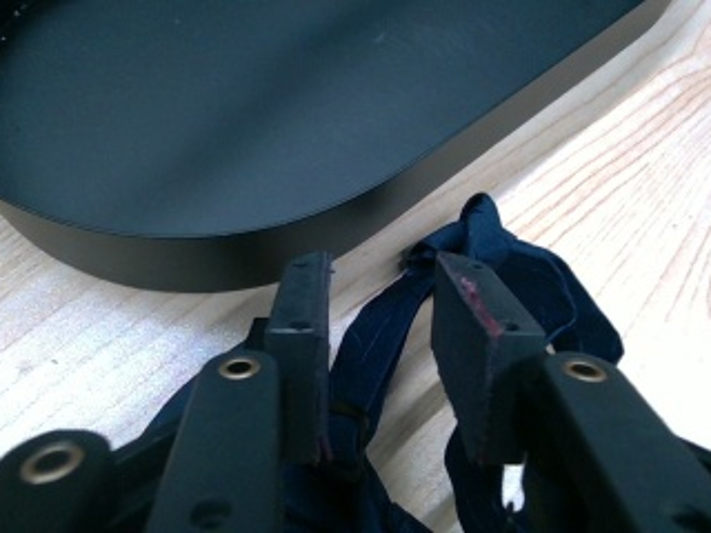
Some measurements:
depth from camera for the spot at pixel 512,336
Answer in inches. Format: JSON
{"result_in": 2.8}

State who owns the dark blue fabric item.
I can't tell from the photo who owns the dark blue fabric item.

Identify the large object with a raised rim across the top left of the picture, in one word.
Tray

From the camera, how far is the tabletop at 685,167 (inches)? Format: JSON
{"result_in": 6.5}

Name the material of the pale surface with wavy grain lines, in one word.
Wood

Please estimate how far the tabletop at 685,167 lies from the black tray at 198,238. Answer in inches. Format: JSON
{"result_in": 6.3}

